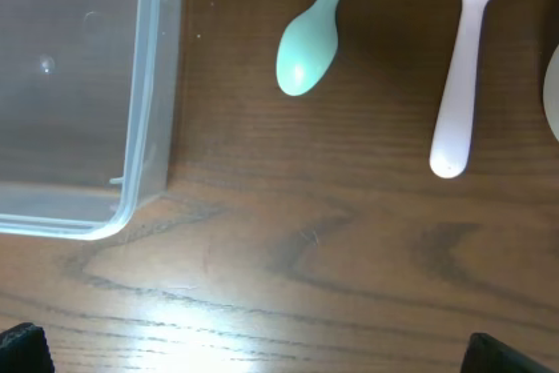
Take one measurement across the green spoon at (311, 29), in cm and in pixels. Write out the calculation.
True size ≈ 2.9 cm
Opposite edges: (290, 24), (336, 35)
Apparent size = √((336 - 290)² + (35 - 24)²) = 47 px
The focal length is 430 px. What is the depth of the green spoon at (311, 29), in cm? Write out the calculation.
Depth = focal length × true size / apparent size = 430 × 2.9 / 47 = 26.5 cm
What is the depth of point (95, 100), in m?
0.28
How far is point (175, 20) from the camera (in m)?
0.27
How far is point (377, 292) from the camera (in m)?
0.28
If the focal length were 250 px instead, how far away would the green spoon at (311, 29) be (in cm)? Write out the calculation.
Depth = focal length × true size / apparent size = 250 × 2.9 / 47 = 15.4 cm
